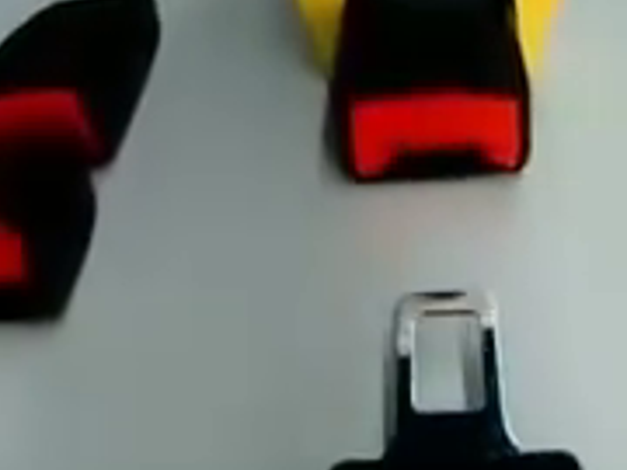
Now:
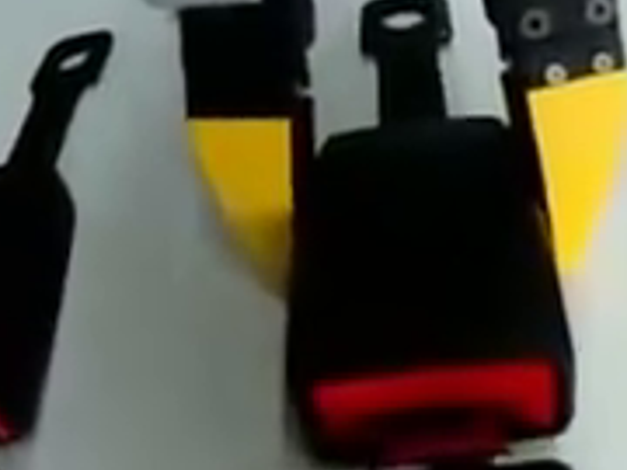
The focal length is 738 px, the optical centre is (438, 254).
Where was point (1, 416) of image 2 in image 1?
[96, 134]
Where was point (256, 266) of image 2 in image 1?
[308, 55]
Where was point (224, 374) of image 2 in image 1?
[272, 126]
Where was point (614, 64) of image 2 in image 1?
out of view
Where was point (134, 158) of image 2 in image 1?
[210, 6]
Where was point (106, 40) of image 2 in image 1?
out of view
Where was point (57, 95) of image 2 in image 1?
out of view
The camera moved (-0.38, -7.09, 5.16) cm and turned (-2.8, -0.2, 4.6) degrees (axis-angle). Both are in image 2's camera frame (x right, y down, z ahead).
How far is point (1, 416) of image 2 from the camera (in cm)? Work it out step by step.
In image 1: (96, 134)
Lens distortion: too large to triangulate
Depth by eye ≈ 13.7 cm
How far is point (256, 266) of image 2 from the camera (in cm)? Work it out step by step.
In image 1: (308, 55)
Lens distortion: too large to triangulate
Depth by eye ≈ 17.5 cm
